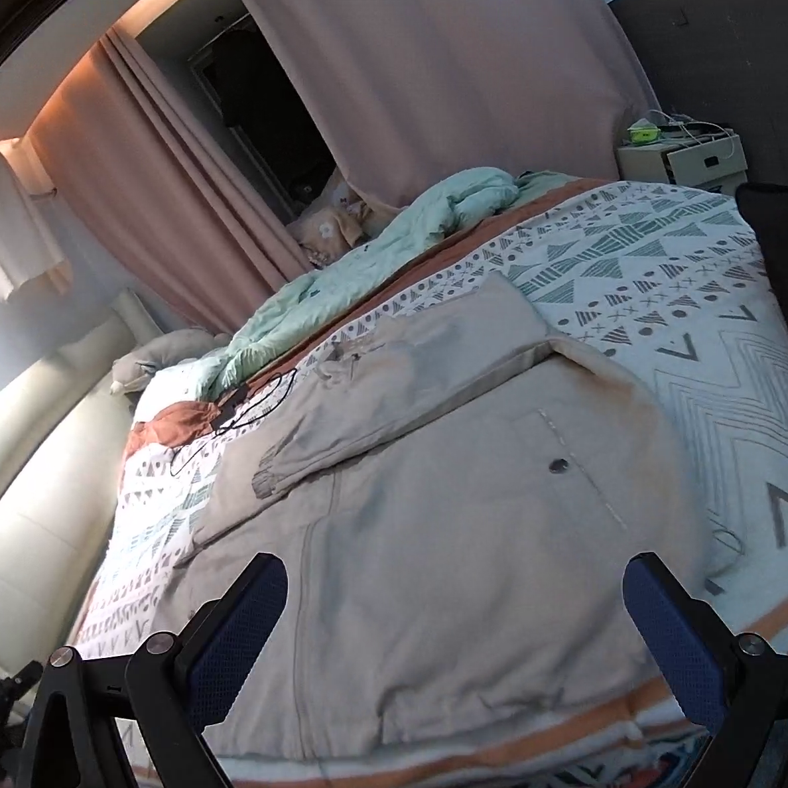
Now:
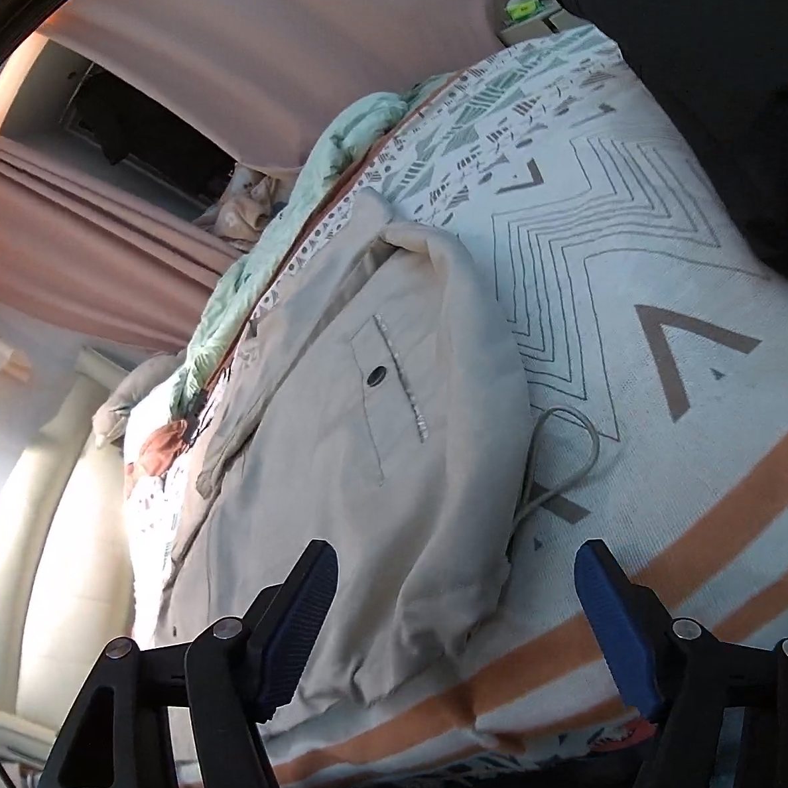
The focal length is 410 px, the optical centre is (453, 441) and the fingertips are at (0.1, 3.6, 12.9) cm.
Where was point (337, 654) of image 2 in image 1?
[549, 668]
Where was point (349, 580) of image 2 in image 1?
[568, 618]
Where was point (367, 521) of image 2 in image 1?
[583, 581]
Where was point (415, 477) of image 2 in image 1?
[621, 556]
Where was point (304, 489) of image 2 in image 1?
[462, 537]
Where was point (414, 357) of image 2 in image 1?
[598, 464]
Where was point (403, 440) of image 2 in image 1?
[602, 526]
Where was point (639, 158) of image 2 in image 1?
[773, 376]
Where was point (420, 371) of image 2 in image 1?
[606, 476]
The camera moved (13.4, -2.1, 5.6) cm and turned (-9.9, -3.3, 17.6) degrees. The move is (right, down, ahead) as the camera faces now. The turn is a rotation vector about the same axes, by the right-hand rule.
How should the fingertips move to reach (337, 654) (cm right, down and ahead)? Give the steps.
In image 1: (549, 668)
Lens distortion: too large to triangulate
Depth ≈ 14.2 cm
Right of the camera ≈ -4.6 cm
Down from the camera ≈ 8.5 cm
Offset = (right, down, depth) − fingertips = (-4.6, 8.5, 14.2) − (0.1, 3.6, 12.9) = (-4.7, 4.9, 1.3) cm
Would the fingertips close on that exact spot? no
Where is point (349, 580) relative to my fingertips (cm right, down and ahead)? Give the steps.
In image 1: (568, 618)
Lens distortion: too large to triangulate
Depth ≈ 15.7 cm
Right of the camera ≈ -4.3 cm
Down from the camera ≈ 5.7 cm
Offset = (right, down, depth) − fingertips = (-4.3, 5.7, 15.7) − (0.1, 3.6, 12.9) = (-4.4, 2.1, 2.8) cm
Would the fingertips close on that exact spot? no
